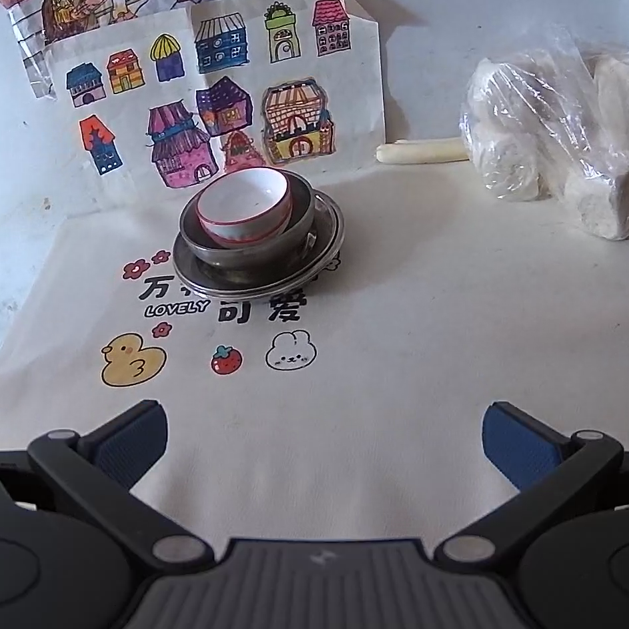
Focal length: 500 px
The white bowl at column 246, row 206 width?
My estimate is 8.6 cm.

Could you tell me how far apart the white bowl at column 246, row 206 and the plastic bag at column 543, row 122 really are?
roughly 29.0 cm

